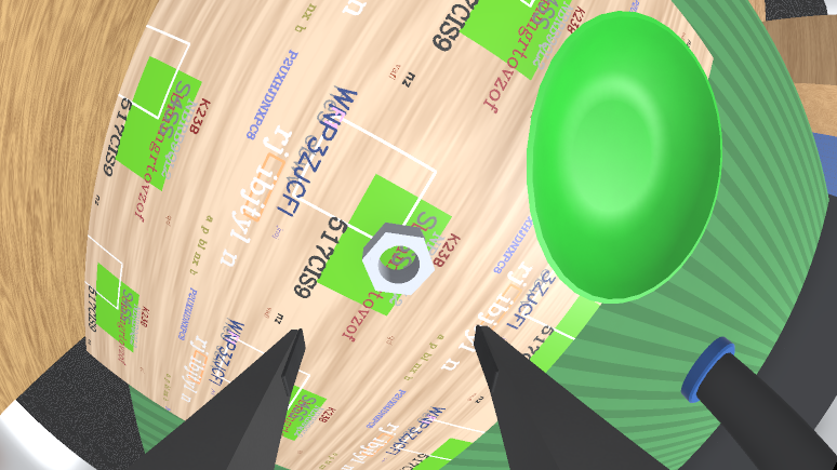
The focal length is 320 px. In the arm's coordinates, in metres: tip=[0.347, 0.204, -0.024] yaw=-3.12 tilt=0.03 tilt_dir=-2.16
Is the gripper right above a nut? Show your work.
Nut: pixel (403, 276)
Spot straight below the gripper: (385, 258)
Gap right in the picture ≈ 0.009 m
Gap up in the picture ≈ -0.006 m
Picture right, in the arm's axes = (cos(yaw), sin(yaw)) = (cos(-3.12), sin(-3.12)) = (-1.000, -0.022)
Picture up, in the arm's axes = (-sin(yaw), cos(yaw)) = (0.022, -1.000)
Move = gap right × picture right + gap up × picture up = 0.009 × (-1.000, -0.022) + (-0.006) × (0.022, -1.000) = (-0.009, 0.006) m
Goal = tip + move = (0.347, 0.204) + (-0.009, 0.006) = (0.338, 0.210) m
Distance to move = √((-0.009)² + 0.006²) = 0.011 m
Lined up (within 0.02 m)? 0.011 < 0.02, so yes
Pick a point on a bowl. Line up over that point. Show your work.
Bowl: pixel (622, 157)
Spot straight below the gripper: (385, 258)
Gap right in the picture ≈ 0.146 m
Gap up in the picture ≈ 0.058 m
Picture right, in the arm's axes = (cos(yaw), sin(yaw)) = (cos(-3.12), sin(-3.12)) = (-1.000, -0.022)
Picture up, in the arm's axes = (-sin(yaw), cos(yaw)) = (0.022, -1.000)
Move = gap right × picture right + gap up × picture up = 0.146 × (-1.000, -0.022) + 0.058 × (0.022, -1.000) = (-0.145, -0.061) m
Goal = tip + move = (0.347, 0.204) + (-0.145, -0.061) = (0.202, 0.143) m
Distance to move = √((-0.145)² + (-0.061)²) = 0.157 m
Lined up before moving (within 0.02 m)? 0.157 ≥ 0.02, so no
